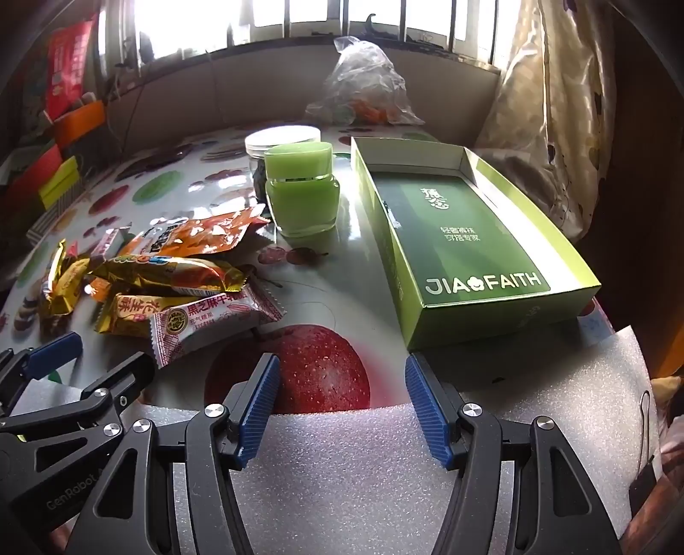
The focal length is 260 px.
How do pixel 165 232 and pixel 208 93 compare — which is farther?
pixel 208 93

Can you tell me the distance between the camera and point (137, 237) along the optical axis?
192 mm

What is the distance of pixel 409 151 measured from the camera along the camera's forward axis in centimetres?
27.5

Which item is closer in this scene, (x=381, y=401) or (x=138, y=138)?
(x=381, y=401)

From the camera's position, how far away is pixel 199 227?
0.168 m

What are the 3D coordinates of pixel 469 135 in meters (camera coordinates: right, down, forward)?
(0.369, -0.446, 0.595)

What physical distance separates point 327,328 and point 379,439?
0.216ft

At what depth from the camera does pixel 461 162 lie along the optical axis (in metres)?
0.285

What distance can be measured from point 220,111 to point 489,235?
0.653 meters

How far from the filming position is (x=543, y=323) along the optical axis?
134mm

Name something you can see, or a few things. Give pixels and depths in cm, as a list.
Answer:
- long gold packet [170, 273]: 13.6 cm
- green jar [301, 193]: 16.7 cm
- plastic bag [363, 90]: 39.8 cm
- red-and-white sesame packet [213, 320]: 12.0 cm
- open green box [461, 240]: 19.2 cm
- orange pouch [200, 232]: 16.3 cm

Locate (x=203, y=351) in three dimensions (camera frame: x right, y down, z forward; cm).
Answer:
(-7.6, 3.4, 13.0)

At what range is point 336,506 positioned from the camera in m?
0.077

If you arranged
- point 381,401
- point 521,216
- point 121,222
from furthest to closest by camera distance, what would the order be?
point 121,222 > point 521,216 > point 381,401

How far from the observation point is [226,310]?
12.5 cm

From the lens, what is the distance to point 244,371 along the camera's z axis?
123 mm

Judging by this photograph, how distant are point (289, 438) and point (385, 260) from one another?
0.118 metres

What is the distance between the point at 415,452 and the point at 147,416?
133mm
